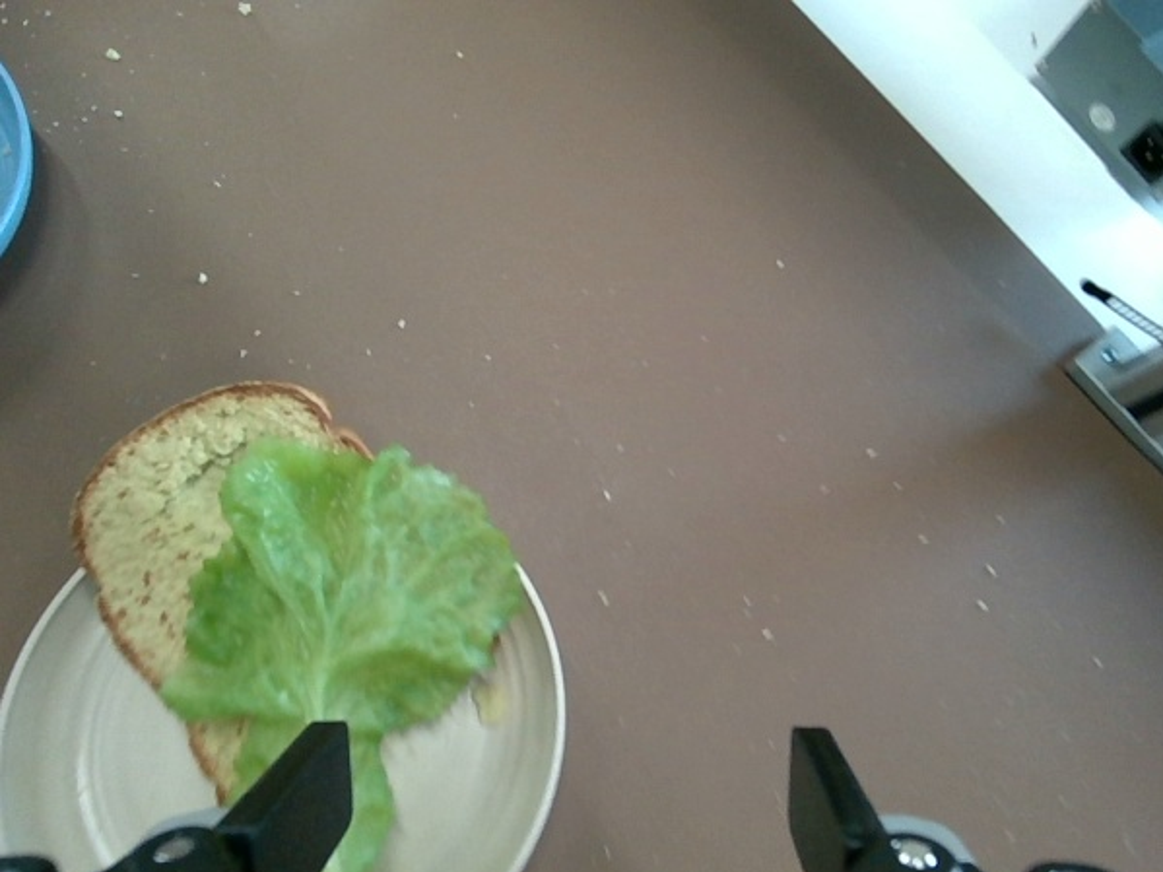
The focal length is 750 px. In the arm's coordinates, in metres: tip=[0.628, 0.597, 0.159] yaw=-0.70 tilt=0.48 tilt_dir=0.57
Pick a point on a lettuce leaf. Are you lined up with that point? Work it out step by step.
Lettuce leaf: at (356, 601)
Spot straight below the gripper: (542, 739)
Offset right in the image ≈ -0.073 m
Offset up in the image ≈ 0.051 m
Image right, in the arm's axes = (cos(yaw), sin(yaw)) = (cos(-0.70), sin(-0.70)) = (0.765, -0.644)
Image up, in the arm's axes = (-sin(yaw), cos(yaw)) = (0.644, 0.765)
Move = offset right × image right + offset up × image up = -0.073 × (0.765, -0.644) + 0.051 × (0.644, 0.765) = (-0.023, 0.086) m
Goal = tip + move = (0.628, 0.597) + (-0.023, 0.086) = (0.605, 0.683) m
Distance to move = √((-0.023)² + 0.086²) = 0.089 m
Lined up (within 0.02 m)? 0.089 ≥ 0.02, so no
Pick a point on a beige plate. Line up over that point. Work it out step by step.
Beige plate: at (98, 766)
Spot straight below the gripper: (542, 739)
Offset right in the image ≈ -0.165 m
Offset up in the image ≈ -0.009 m
Image right, in the arm's axes = (cos(yaw), sin(yaw)) = (cos(-0.70), sin(-0.70)) = (0.765, -0.644)
Image up, in the arm's axes = (-sin(yaw), cos(yaw)) = (0.644, 0.765)
Move = offset right × image right + offset up × image up = -0.165 × (0.765, -0.644) + (-0.009) × (0.644, 0.765) = (-0.132, 0.099) m
Goal = tip + move = (0.628, 0.597) + (-0.132, 0.099) = (0.496, 0.696) m
Distance to move = √((-0.132)² + 0.099²) = 0.165 m
Already lined up (within 0.02 m)? 0.165 ≥ 0.02, so no
